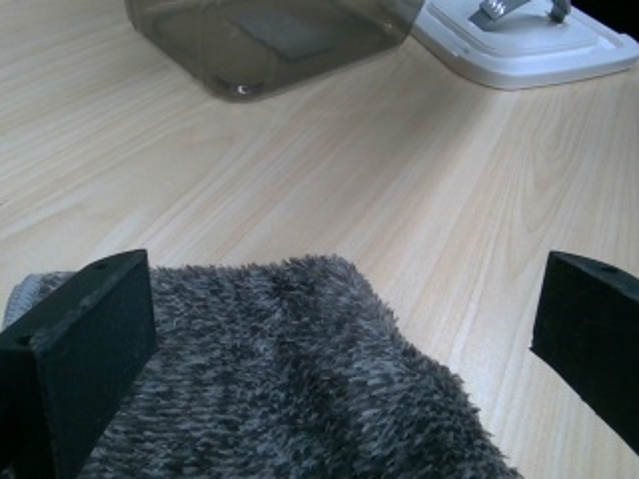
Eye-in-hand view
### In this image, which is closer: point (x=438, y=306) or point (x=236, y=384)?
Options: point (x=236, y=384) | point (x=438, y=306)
point (x=236, y=384)

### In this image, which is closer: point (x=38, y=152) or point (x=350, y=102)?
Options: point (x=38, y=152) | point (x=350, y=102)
point (x=38, y=152)

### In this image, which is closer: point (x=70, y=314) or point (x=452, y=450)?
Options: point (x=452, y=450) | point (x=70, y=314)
point (x=70, y=314)

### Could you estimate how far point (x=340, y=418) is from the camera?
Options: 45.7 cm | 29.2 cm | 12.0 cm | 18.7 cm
12.0 cm

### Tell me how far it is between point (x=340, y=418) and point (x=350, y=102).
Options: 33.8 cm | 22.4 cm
22.4 cm

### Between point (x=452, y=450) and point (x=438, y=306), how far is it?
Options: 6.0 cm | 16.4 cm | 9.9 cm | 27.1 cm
9.9 cm

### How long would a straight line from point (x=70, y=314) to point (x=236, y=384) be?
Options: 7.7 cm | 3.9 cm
7.7 cm

